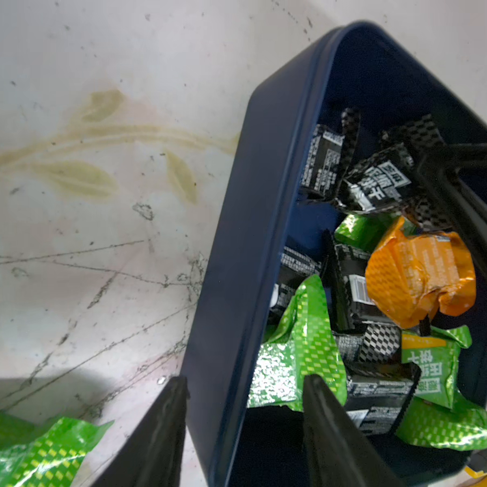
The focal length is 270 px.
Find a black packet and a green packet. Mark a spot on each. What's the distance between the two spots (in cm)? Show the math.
Black packet: at (382, 384), depth ≈ 16.0 cm
Green packet: at (298, 352), depth ≈ 13.5 cm
Offset across the image ≈ 6.1 cm
Depth offset = 16.0 - 13.5 = 2.5 cm
Total distance = sqrt(offset across the image^2 + depth offset^2) = sqrt(6.1^2 + 2.5^2) = 6.6 cm
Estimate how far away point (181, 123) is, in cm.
13.2
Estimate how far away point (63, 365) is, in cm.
12.0
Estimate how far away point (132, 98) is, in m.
0.121
